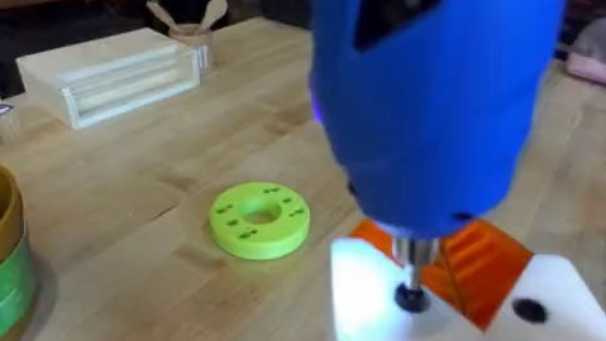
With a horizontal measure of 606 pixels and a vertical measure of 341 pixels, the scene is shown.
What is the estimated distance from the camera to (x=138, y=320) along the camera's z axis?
0.34 meters

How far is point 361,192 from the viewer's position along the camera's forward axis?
0.427 ft

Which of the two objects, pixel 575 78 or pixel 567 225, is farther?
pixel 575 78

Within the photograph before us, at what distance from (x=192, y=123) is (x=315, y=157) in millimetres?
167

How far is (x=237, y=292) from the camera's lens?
36.4 centimetres

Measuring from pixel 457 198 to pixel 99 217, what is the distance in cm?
38.7

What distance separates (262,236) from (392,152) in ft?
0.95

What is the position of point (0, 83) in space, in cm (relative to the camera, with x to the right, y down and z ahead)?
(-93.6, -26.8, 144.8)

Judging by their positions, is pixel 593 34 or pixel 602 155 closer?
pixel 602 155

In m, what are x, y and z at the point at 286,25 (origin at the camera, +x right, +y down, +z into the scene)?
(-0.033, -0.291, 0.940)

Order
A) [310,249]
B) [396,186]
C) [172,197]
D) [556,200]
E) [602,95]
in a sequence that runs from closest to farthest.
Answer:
[396,186]
[310,249]
[172,197]
[556,200]
[602,95]

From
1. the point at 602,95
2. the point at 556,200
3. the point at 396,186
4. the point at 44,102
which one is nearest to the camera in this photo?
the point at 396,186

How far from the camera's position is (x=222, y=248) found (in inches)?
15.88

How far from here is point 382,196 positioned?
0.12 metres

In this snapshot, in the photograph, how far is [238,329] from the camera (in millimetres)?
335

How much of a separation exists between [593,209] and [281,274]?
35.2cm

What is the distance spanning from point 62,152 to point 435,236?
1.654 feet

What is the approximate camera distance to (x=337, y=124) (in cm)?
11.9

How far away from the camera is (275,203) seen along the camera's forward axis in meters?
0.43

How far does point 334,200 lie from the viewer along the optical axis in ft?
1.55

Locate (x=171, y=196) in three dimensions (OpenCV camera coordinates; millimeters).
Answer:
(-131, 26, 462)

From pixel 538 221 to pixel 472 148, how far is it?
0.41 metres

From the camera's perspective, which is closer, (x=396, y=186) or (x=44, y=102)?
(x=396, y=186)
